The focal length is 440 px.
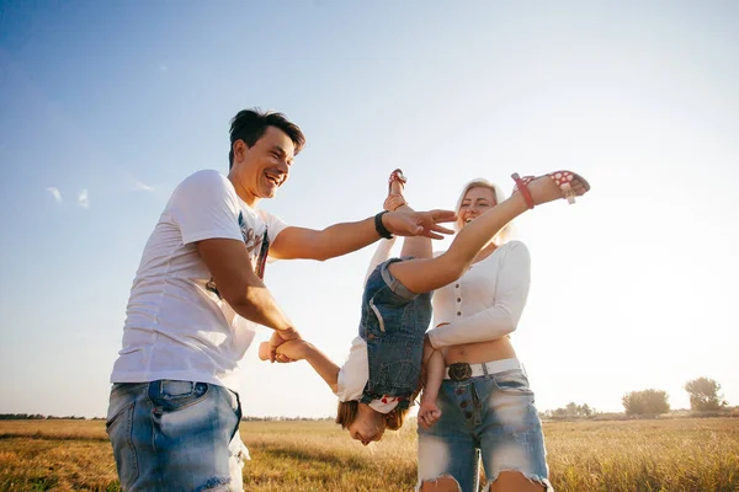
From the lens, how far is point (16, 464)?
45.2ft

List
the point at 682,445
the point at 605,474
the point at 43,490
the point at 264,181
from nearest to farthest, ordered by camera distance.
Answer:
the point at 264,181 → the point at 605,474 → the point at 682,445 → the point at 43,490

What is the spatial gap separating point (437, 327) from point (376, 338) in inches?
23.3

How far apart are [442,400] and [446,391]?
73mm

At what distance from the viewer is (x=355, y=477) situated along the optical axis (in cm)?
1016

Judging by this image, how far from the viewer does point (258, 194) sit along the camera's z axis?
339 centimetres

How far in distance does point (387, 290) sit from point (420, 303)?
1.07 feet

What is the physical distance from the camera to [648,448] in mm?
8703

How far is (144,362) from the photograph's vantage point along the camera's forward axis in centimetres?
210

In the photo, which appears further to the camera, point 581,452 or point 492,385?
point 581,452

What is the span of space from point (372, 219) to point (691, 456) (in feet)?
22.4

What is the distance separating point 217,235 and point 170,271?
1.10 ft

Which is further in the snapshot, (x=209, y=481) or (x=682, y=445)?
(x=682, y=445)

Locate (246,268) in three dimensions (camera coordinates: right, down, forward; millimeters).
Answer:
(-650, 121, 2330)

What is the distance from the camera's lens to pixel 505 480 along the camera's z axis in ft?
9.28

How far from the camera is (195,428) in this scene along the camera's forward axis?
6.49ft

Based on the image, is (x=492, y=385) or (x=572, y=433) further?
(x=572, y=433)

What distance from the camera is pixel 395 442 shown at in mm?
13555

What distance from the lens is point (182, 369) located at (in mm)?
2096

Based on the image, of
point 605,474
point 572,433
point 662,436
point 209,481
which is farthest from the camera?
point 572,433

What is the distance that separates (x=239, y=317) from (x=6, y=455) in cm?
1991

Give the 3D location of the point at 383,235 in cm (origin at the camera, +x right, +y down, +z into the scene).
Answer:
(11, -8, 333)

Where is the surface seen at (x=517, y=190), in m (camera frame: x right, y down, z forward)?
(1.00, -0.38, 2.96)
